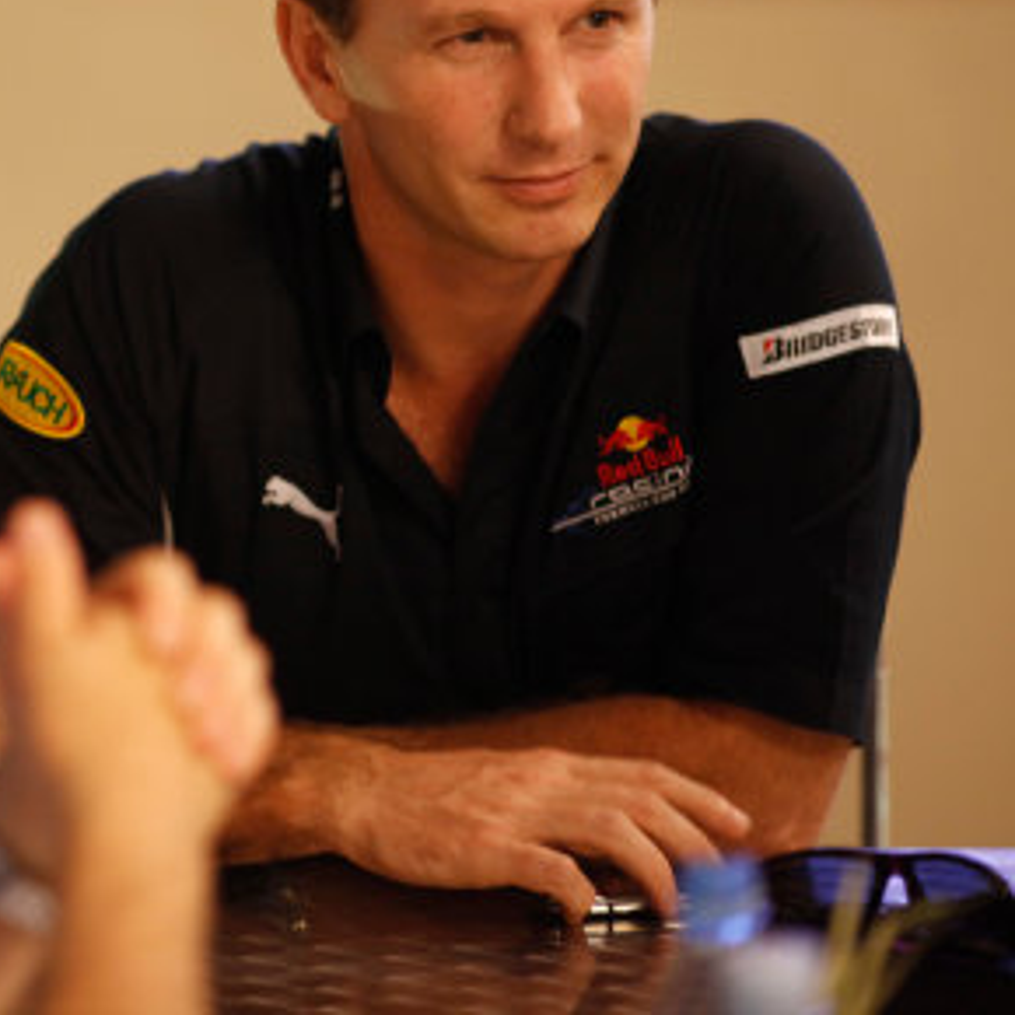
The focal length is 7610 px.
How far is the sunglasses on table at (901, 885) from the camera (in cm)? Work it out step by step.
Edge pixels: (768, 919), (1006, 877)
Real size ≈ 11.7 cm
Size in the image = sqrt((1006 - 768)^2 + (919 - 877)^2) = 242 px
Distance = focal length * real size / size in the image = 7610 * 11.7 / 242 = 367.9 cm
